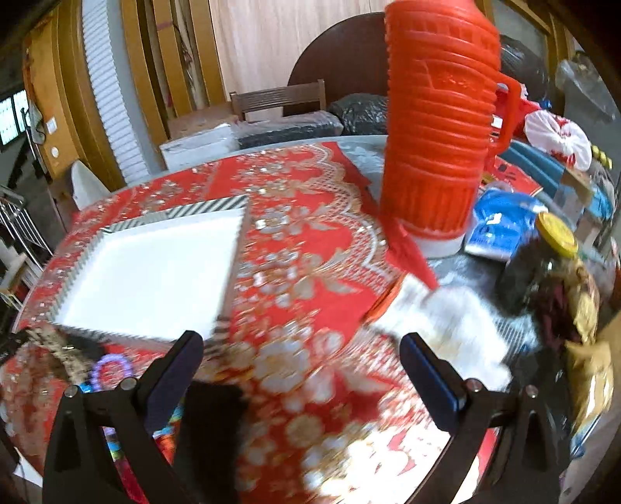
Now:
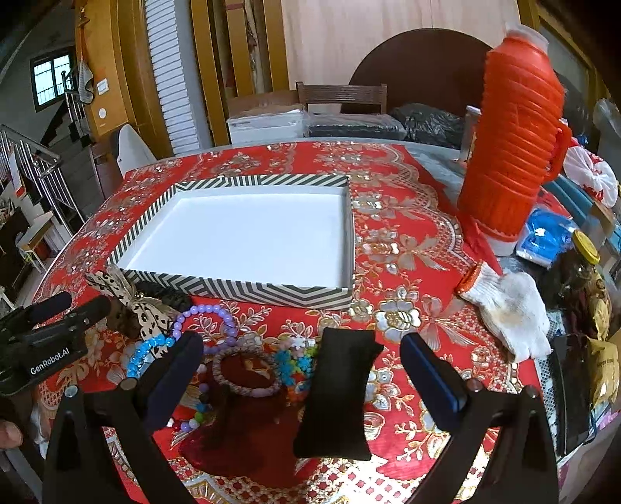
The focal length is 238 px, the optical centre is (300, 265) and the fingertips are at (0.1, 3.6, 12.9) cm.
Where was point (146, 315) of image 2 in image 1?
[73, 365]
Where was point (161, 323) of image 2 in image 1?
[82, 372]
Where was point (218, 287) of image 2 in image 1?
[116, 339]
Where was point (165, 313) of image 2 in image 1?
[84, 364]
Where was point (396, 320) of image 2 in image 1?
[278, 366]
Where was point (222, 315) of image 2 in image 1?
[123, 363]
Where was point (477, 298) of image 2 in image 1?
[393, 327]
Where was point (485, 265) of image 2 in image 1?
[410, 278]
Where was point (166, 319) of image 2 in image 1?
[85, 369]
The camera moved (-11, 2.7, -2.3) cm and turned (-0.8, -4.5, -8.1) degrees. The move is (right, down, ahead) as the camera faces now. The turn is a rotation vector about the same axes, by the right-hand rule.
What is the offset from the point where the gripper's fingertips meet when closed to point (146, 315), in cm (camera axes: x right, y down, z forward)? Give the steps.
In image 1: (73, 365)
Lens distortion: too large to triangulate
Depth ≈ 21.2 cm
Right of the camera ≈ -16.3 cm
Down from the camera ≈ 5.3 cm
Offset = (right, down, depth) - fingertips = (-16.3, 5.3, 21.2) - (0.1, 3.6, 12.9) = (-16.4, 1.7, 8.3) cm
Would the fingertips close on that exact spot? no
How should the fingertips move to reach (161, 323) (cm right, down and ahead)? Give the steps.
In image 1: (82, 372)
Lens distortion: too large to triangulate
Depth ≈ 20.6 cm
Right of the camera ≈ -14.0 cm
Down from the camera ≈ 5.8 cm
Offset = (right, down, depth) - fingertips = (-14.0, 5.8, 20.6) - (0.1, 3.6, 12.9) = (-14.1, 2.2, 7.7) cm
Would the fingertips close on that exact spot? no
